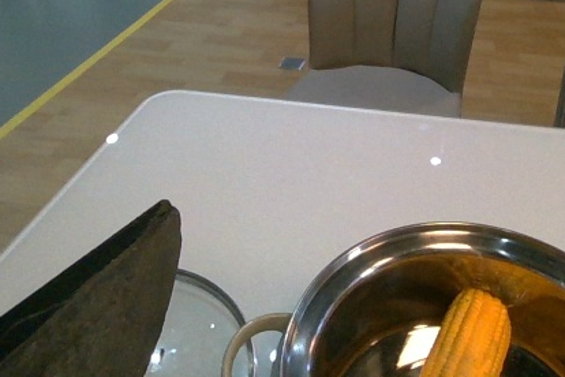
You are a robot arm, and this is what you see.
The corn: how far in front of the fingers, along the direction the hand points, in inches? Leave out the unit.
5.3
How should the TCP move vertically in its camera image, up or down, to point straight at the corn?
down
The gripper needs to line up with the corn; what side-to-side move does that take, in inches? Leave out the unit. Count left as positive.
-2.3
